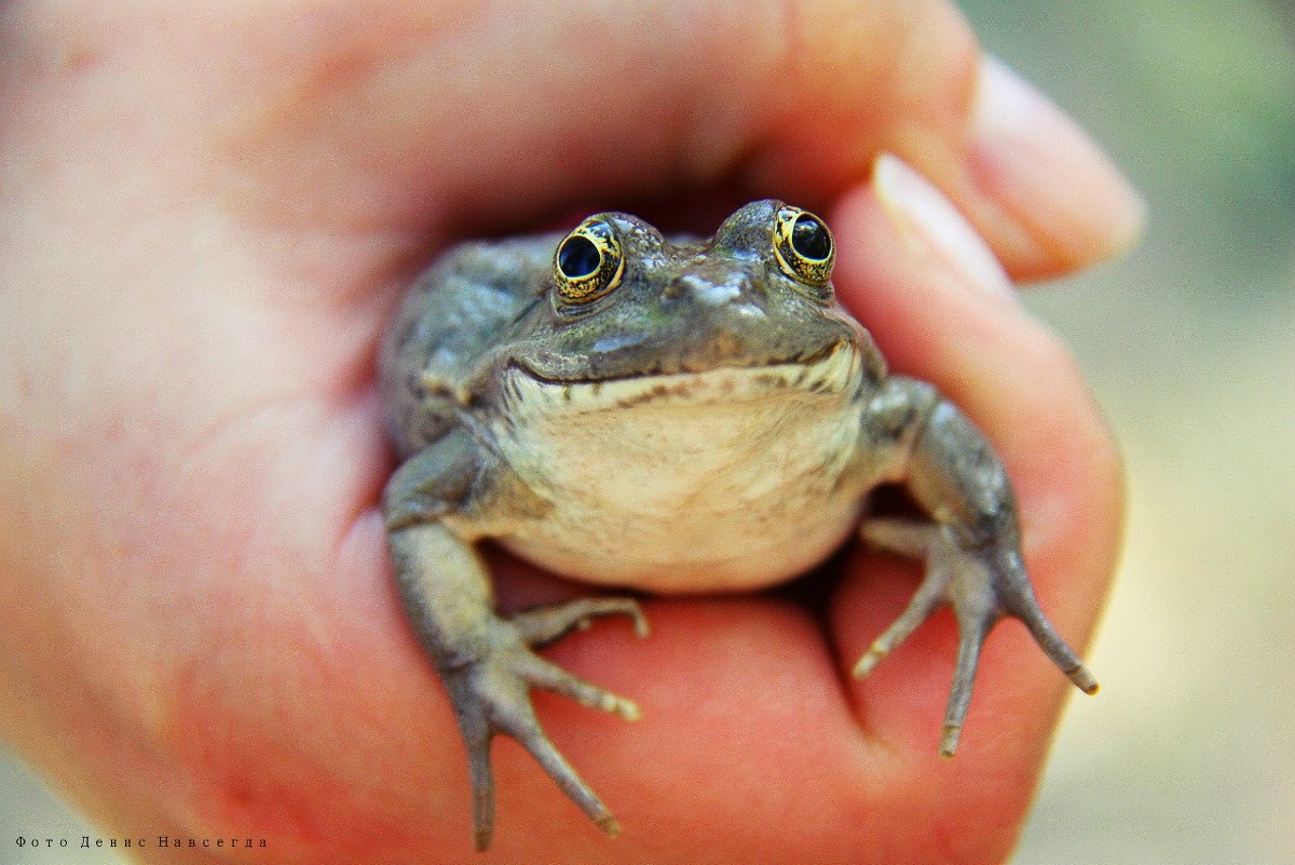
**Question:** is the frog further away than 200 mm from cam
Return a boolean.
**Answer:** False

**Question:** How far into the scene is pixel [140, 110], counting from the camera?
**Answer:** Roughly 107 mm

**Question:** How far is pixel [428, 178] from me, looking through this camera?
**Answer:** Roughly 112 mm

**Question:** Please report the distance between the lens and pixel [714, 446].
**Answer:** Roughly 90 mm

